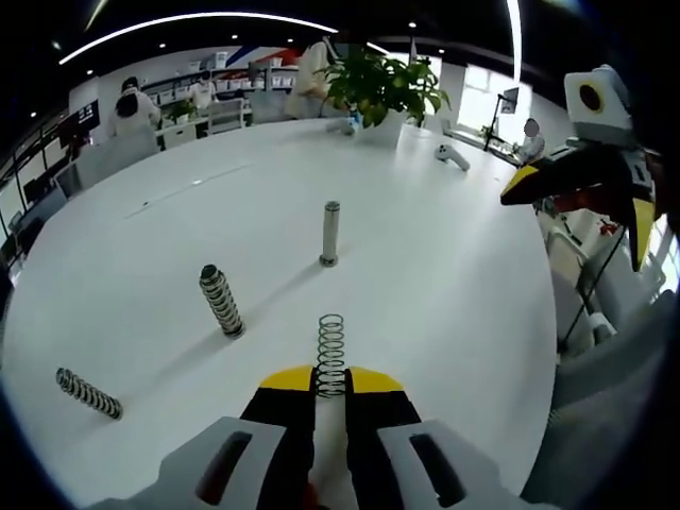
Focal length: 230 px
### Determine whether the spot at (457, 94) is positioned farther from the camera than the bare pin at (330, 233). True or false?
true

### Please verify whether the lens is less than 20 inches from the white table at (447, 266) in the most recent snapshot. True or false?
true

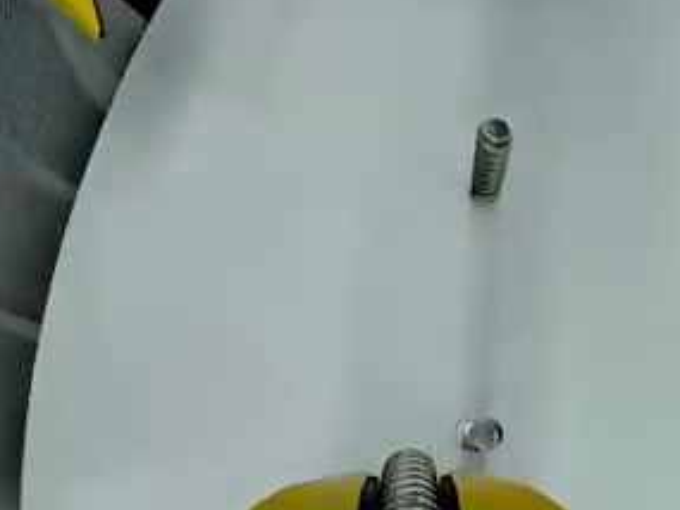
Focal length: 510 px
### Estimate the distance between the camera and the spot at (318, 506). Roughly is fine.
I'd say 4 inches.

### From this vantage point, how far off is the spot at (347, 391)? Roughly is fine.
I'd say 9 inches.

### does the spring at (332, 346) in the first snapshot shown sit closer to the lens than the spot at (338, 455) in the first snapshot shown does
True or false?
false

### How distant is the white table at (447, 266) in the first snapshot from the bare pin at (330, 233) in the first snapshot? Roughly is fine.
~5 inches

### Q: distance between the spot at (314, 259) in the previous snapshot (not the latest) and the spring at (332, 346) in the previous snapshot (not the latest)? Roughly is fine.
The distance is about 3 inches.

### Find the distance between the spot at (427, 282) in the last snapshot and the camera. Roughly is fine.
Roughly 10 inches from the viewpoint.

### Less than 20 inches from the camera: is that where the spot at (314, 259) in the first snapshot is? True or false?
true

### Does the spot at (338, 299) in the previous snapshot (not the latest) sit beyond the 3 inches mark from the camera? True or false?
true

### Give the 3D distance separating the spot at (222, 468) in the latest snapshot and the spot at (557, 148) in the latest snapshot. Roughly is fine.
About 10 inches apart.

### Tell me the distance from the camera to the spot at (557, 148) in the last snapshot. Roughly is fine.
Close to 10 inches.

